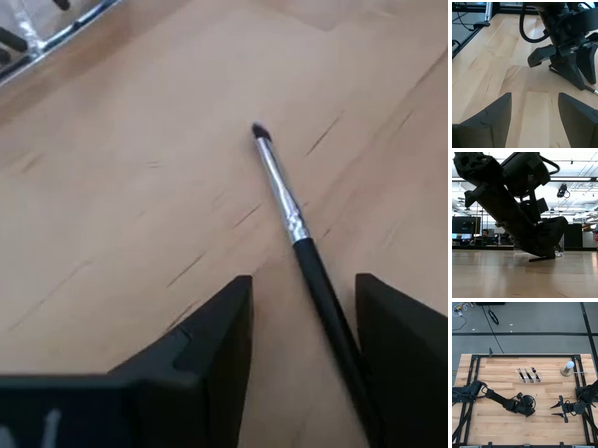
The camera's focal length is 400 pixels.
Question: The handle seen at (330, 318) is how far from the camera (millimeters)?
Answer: approx. 105 millimetres

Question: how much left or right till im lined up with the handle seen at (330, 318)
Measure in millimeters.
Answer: right: 6 millimetres

